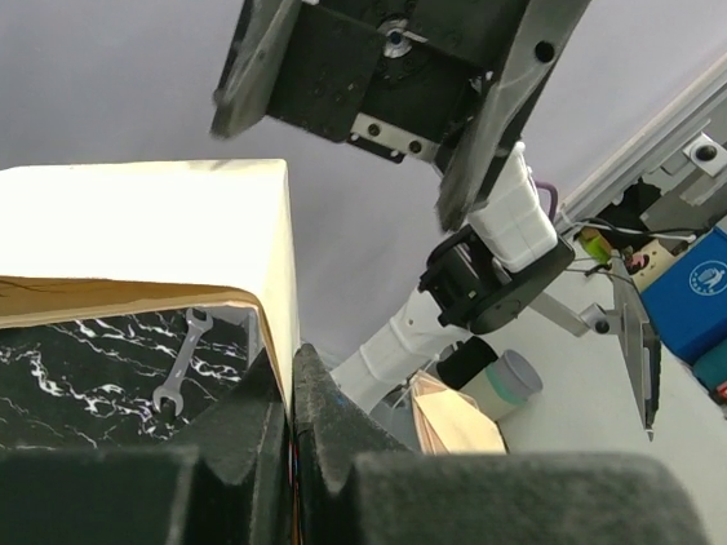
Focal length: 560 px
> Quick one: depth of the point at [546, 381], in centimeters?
280.2 centimeters
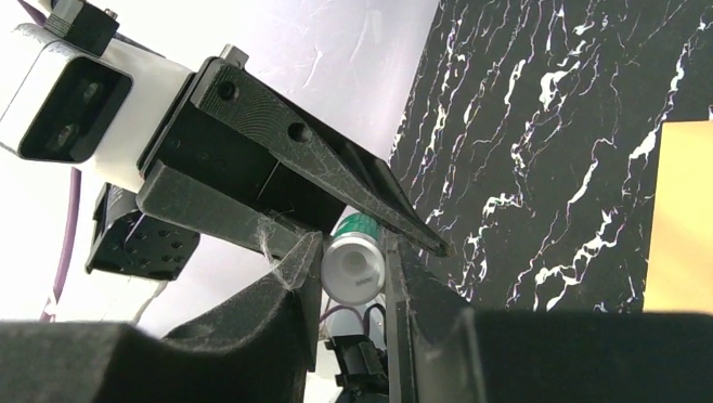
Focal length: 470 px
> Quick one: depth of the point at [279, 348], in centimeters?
8.1 centimeters
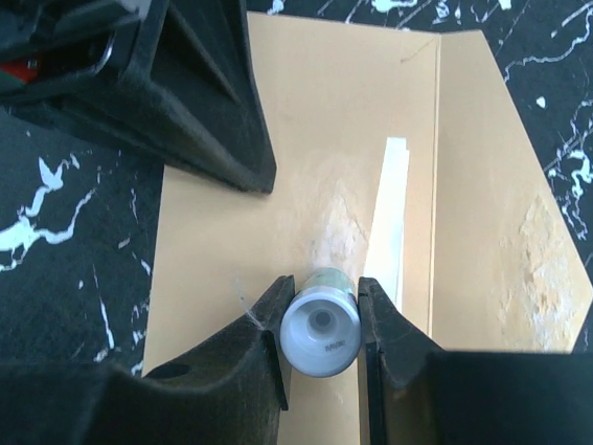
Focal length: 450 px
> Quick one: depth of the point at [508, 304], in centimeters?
17.8 centimeters
